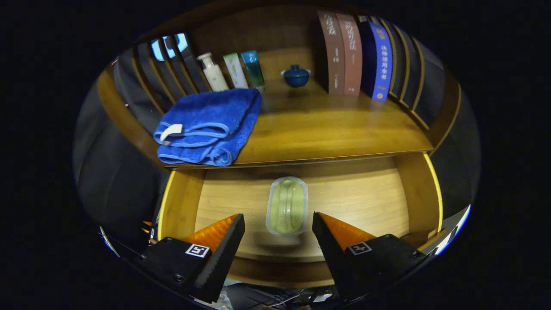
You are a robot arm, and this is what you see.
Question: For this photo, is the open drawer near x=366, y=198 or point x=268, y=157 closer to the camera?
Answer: Point x=268, y=157

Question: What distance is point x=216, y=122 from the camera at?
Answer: Approximately 17.7cm

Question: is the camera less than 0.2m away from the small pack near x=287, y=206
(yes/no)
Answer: No

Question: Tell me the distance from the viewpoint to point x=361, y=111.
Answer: Approximately 23.1cm

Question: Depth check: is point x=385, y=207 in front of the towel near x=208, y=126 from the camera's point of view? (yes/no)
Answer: No

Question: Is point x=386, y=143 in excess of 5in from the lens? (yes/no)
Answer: Yes

